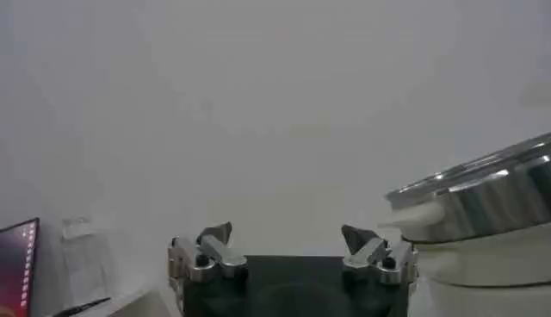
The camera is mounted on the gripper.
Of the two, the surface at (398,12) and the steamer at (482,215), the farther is the surface at (398,12).
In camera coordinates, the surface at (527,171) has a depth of 0.30 m.
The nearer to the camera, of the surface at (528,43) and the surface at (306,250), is the surface at (306,250).
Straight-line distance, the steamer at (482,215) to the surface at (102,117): 0.80 m.
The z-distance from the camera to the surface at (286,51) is 0.73 m.
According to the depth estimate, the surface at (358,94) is 0.74 m from the camera.
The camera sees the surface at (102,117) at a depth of 0.71 m.
